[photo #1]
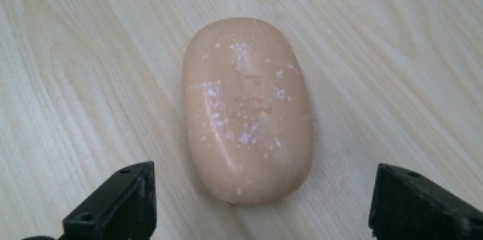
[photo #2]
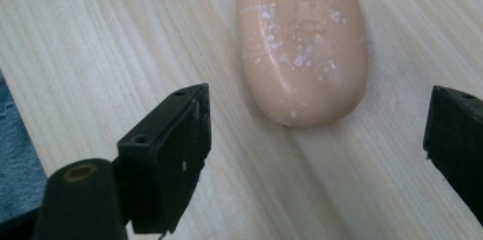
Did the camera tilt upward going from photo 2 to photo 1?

yes

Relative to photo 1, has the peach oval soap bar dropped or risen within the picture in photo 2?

risen

